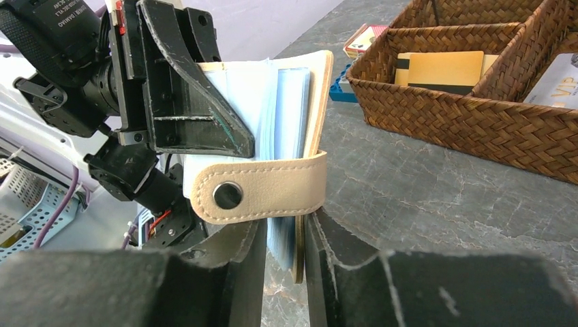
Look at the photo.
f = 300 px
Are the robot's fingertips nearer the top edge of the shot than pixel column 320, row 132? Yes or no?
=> No.
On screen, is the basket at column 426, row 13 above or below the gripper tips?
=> In the photo, the basket at column 426, row 13 is above the gripper tips.
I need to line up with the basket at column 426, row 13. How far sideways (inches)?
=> Around 7.5 inches right.
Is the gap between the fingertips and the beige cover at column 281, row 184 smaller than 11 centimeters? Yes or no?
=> Yes.
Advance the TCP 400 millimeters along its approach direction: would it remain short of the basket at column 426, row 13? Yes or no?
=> No.
